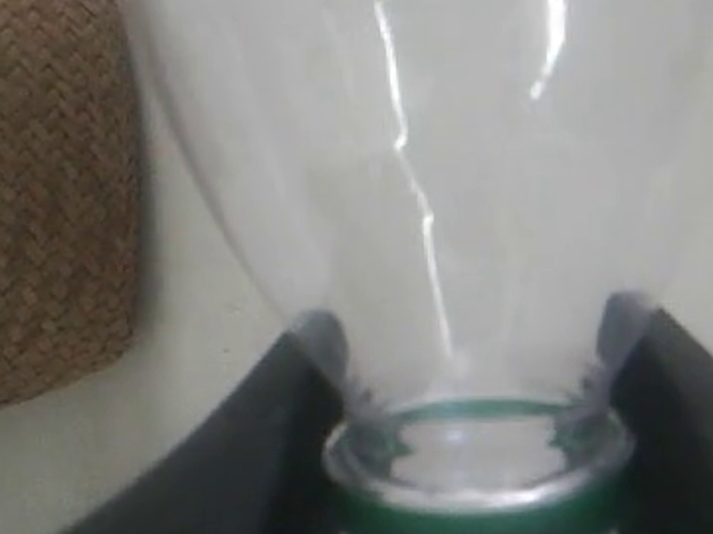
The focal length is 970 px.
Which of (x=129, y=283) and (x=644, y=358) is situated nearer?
(x=644, y=358)

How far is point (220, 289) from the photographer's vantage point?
0.358m

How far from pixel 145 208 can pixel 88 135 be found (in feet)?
0.115

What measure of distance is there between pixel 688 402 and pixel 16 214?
0.284 metres

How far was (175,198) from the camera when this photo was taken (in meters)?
0.371

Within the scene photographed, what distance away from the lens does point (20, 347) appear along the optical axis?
35.3 cm

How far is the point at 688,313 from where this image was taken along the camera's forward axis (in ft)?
0.843

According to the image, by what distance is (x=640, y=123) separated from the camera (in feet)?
0.874

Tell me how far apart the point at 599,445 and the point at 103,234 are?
290 mm

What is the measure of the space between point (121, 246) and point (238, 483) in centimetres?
29.9

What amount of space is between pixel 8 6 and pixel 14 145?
0.051 metres

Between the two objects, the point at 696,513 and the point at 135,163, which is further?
the point at 135,163

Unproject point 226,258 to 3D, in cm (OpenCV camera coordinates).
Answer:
(-4.6, -0.3, 35.6)

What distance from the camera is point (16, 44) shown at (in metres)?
0.343

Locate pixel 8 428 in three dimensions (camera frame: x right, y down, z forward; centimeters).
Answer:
(-14.1, 6.5, 42.6)

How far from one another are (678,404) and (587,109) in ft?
0.635

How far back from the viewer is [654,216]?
264 mm

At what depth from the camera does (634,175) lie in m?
0.268

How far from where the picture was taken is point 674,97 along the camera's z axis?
0.260 meters

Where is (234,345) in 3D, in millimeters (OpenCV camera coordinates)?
(-42, 27, 353)
